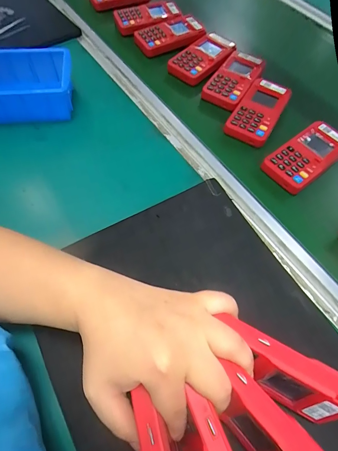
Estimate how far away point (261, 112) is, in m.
0.407
